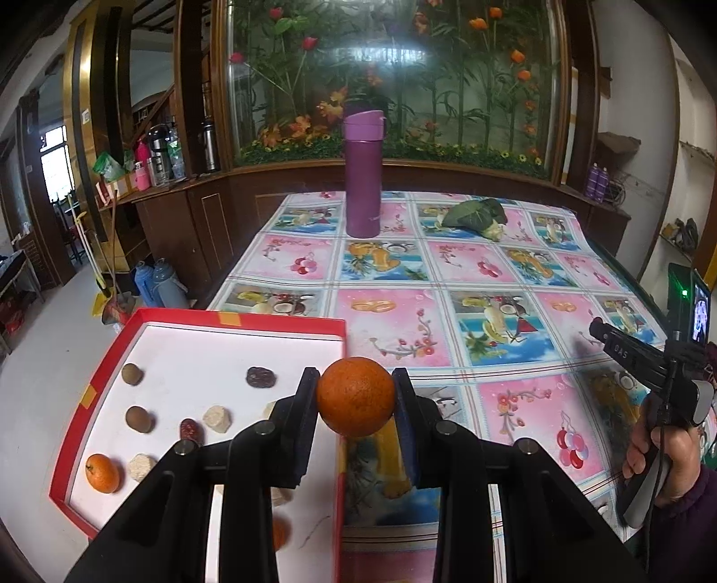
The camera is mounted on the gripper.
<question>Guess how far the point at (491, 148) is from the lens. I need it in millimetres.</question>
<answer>Around 1174 millimetres</answer>
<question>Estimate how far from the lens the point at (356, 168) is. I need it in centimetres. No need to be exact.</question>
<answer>Around 41 centimetres</answer>
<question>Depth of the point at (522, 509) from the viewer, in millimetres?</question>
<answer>Around 45 millimetres</answer>
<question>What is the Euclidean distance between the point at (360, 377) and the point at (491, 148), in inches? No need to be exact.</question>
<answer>Around 61 inches</answer>
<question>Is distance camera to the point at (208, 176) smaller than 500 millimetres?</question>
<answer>No</answer>
